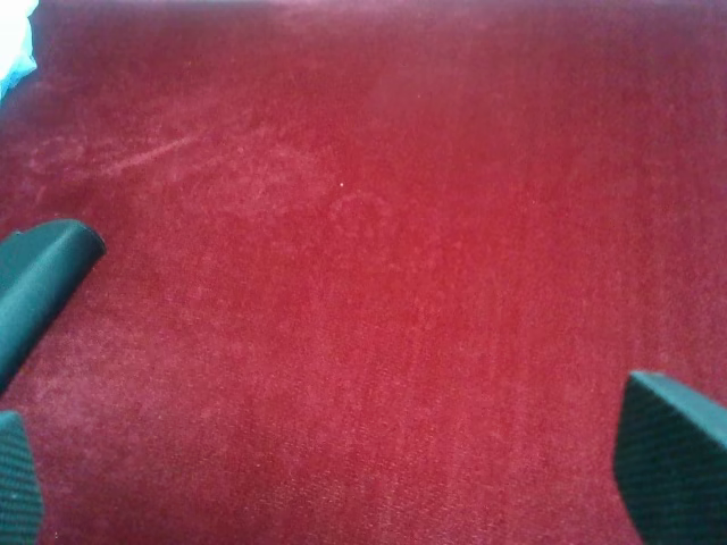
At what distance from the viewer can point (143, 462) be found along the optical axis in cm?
39.4

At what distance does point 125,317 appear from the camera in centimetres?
44.9

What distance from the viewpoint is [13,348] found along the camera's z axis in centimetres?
42.2

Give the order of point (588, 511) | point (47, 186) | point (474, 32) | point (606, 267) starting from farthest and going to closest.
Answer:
point (474, 32), point (47, 186), point (606, 267), point (588, 511)

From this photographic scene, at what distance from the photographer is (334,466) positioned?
1.266ft

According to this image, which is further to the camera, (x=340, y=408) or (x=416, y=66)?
(x=416, y=66)

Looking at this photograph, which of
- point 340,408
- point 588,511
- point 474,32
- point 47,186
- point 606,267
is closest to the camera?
point 588,511

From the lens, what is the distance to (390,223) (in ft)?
1.572

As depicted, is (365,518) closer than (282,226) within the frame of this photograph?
Yes

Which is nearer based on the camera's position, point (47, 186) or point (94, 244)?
point (94, 244)

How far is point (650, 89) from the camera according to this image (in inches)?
21.11

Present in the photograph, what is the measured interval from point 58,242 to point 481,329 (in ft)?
0.890

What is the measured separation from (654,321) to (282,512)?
0.246 meters

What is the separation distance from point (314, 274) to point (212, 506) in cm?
15.8

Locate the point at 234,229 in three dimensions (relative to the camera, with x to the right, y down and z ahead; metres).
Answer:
(-0.094, -0.040, 0.484)

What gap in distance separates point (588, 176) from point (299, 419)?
0.865 ft

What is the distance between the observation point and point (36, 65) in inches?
23.46

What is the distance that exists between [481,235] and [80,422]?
10.84 inches

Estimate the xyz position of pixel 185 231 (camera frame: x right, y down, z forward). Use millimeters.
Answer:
(-128, -39, 486)

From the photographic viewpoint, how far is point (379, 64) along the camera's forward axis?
57.1 centimetres

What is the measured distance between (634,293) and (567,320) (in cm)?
4.7

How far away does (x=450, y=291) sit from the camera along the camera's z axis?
1.460 feet

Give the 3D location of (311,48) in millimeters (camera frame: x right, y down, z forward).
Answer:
(-49, -200, 588)
